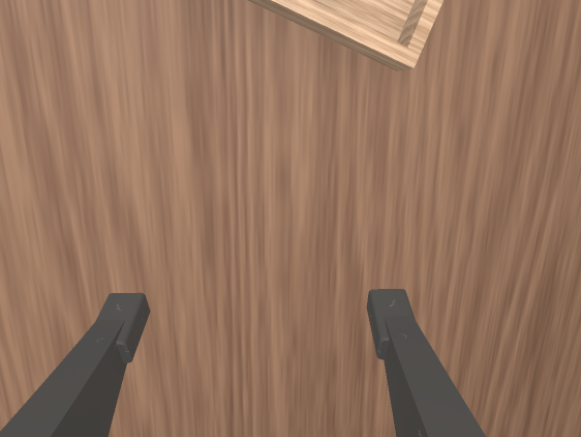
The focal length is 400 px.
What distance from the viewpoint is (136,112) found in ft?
0.711

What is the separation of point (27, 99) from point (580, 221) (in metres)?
0.352

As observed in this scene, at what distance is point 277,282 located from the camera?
0.258 metres

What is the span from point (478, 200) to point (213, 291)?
181 mm

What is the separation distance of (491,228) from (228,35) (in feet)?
0.678

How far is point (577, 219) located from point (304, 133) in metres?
0.204

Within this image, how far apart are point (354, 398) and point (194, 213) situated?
0.582ft

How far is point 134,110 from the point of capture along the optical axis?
216mm

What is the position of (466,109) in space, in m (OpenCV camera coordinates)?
(0.108, -0.067, 0.245)

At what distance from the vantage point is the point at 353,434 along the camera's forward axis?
0.303 meters

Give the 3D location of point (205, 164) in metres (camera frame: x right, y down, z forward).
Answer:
(-0.049, -0.031, 0.230)

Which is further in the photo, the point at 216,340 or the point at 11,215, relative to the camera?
the point at 216,340

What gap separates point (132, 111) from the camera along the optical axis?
0.216 m

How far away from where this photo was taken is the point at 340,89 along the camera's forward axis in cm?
23.0

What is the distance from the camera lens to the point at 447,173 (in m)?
0.255

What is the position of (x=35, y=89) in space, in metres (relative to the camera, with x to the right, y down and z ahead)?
(-0.131, -0.066, 0.206)

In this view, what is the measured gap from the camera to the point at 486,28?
9.17 inches

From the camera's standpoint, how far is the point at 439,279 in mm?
277

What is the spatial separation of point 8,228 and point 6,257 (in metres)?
0.018
